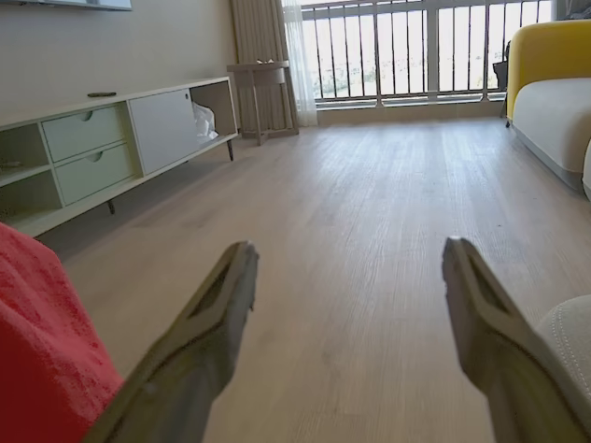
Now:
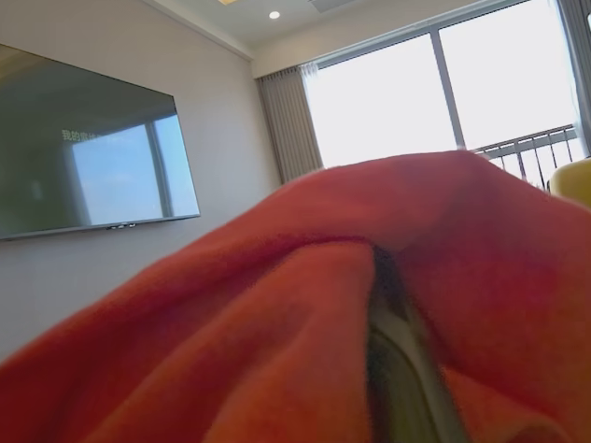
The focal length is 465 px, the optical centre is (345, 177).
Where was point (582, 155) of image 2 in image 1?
[548, 18]
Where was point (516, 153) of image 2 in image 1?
[485, 5]
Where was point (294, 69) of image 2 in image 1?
out of view
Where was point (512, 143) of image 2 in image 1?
out of view
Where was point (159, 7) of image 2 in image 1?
out of view
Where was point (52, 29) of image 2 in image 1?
out of view
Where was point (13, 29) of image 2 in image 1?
out of view
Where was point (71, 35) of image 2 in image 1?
out of view
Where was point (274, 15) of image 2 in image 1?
out of view
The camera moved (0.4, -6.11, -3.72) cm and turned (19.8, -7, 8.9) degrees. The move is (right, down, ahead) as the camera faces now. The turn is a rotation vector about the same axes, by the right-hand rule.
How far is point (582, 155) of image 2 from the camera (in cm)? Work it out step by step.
Same point in image 1: (548, 18)
Lens distortion: small
Corrected for the turn = (548, 18) rotated by (-19.8, 7, -8.9) degrees = (588, 147)
Parallax in y = 147 - 155 = -8 px, too small to triangulate
Estimated depth: about 335.8 cm
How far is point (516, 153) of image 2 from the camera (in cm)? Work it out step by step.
Same point in image 1: (485, 5)
Lens distortion: small
Corrected for the turn = (485, 5) rotated by (-19.8, 7, -8.9) degrees = (522, 146)
Parallax in y = 146 - 153 = -7 px, too small to triangulate
Estimated depth: about 353.0 cm
